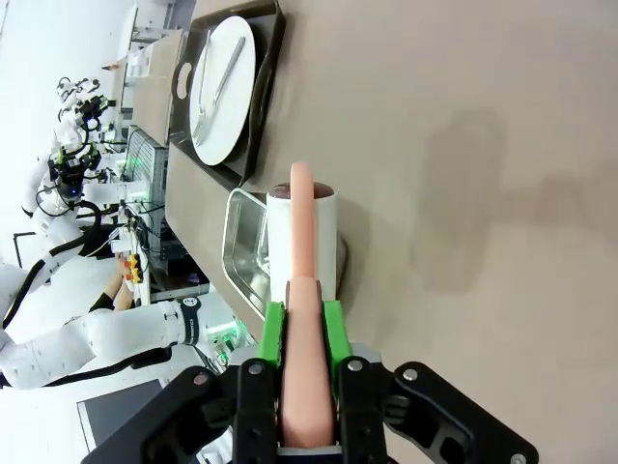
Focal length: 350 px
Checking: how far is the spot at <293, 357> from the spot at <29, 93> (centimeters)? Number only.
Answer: 519.8
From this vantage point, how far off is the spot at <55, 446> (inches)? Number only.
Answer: 82.1
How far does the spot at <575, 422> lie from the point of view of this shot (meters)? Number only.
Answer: 0.176
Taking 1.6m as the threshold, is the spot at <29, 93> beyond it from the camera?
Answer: Yep
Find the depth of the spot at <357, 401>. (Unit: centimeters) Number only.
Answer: 9.2
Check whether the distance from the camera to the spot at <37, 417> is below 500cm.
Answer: Yep
